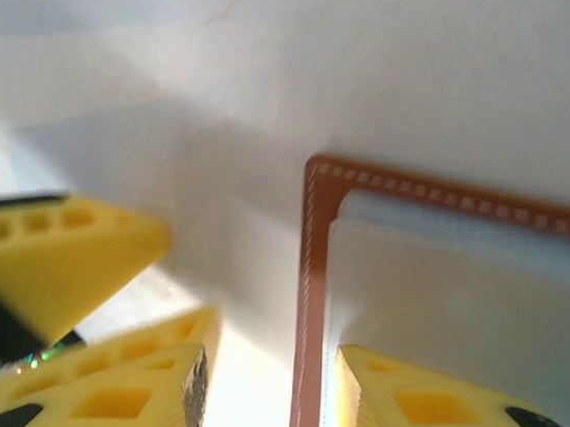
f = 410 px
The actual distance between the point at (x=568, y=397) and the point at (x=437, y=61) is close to 6.9 centimeters.
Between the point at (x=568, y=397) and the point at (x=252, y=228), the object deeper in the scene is the point at (x=252, y=228).
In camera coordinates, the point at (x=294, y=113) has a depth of 9.7 centimeters.
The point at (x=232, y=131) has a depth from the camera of 11.2 centimeters.
